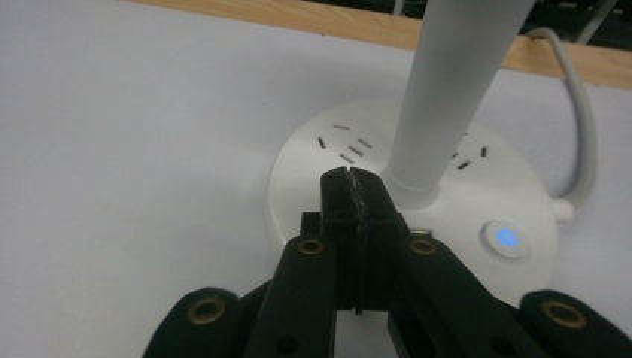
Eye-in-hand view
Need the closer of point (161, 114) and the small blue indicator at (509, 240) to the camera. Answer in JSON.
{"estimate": "small blue indicator at (509, 240)"}

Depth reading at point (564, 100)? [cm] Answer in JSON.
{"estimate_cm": 21.9}

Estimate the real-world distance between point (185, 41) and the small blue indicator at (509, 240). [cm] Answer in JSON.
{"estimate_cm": 25.9}

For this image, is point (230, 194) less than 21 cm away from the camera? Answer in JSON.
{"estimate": true}

